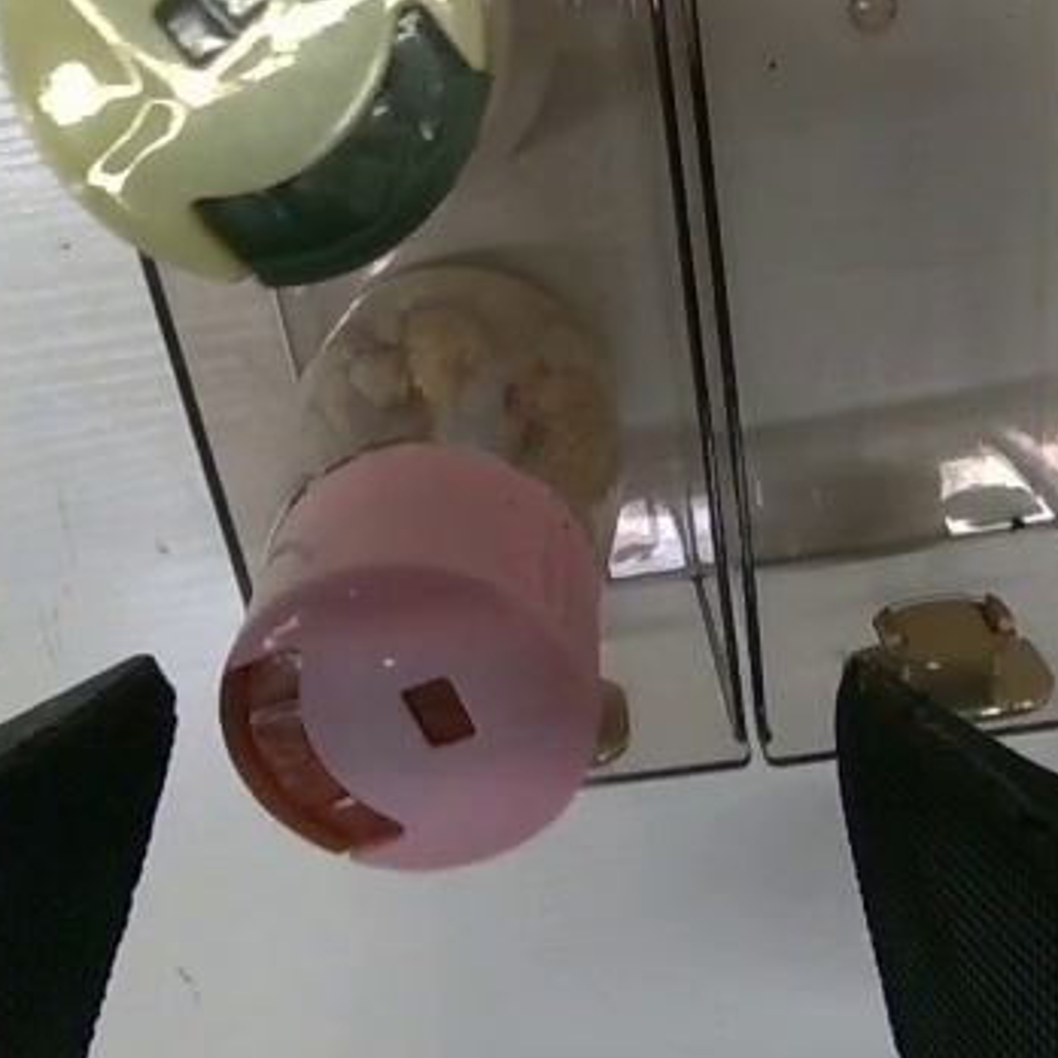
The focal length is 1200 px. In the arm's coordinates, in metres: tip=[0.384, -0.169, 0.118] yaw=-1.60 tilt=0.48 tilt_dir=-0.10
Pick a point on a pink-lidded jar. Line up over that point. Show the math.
Pink-lidded jar: pixel (411, 694)
Spot straight below the gripper: (495, 673)
Gap right in the image ~ -0.010 m
Gap up in the image ~ 0.001 m
Image right, in the arm's axes = (cos(yaw), sin(yaw)) = (cos(-1.60), sin(-1.60)) = (-0.029, -1.000)
Image up, in the arm's axes = (-sin(yaw), cos(yaw)) = (1.000, -0.029)
Move = gap right * image right + gap up * image up = -0.010 * (-0.029, -1.000) + 0.001 * (1.000, -0.029) = (0.001, 0.010) m
New position = tip + move = (0.384, -0.169) + (0.001, 0.010) = (0.385, -0.159) m
Length of the move = sqrt(0.001**2 + 0.010**2) = 0.010 m
Lined up before the move (within 0.02 m)? 0.010 < 0.02, so yes
